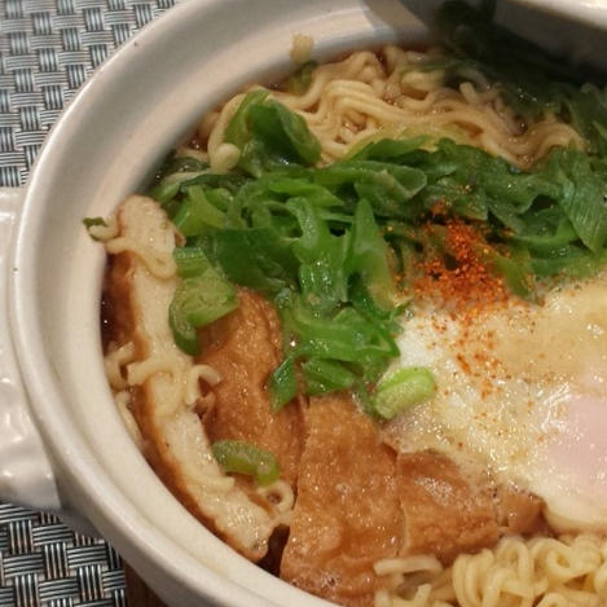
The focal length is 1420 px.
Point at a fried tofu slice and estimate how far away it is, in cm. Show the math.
Position in the image: (170, 379)
Edge pixels: (121, 206), (245, 555)
Apparent span = √((245 - 121)² + (555 - 206)²) = 370 px
Actual span ≈ 8.1 cm
Distance = focal length × actual span / apparent span = 1420 × 8.1 / 370 = 31.1 cm
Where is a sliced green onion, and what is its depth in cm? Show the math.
Position in the image: (199, 307)
Edge pixels: (176, 343), (220, 276)
Apparent span = √((220 - 176)² + (343 - 276)²) = 80 px
Actual span ≈ 1.8 cm
Distance = focal length × actual span / apparent span = 1420 × 1.8 / 80 = 31.9 cm
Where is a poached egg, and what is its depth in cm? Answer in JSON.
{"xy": [581, 401], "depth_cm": 32.9}
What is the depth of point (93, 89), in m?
0.313
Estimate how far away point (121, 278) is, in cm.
31.5
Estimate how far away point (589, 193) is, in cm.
34.0
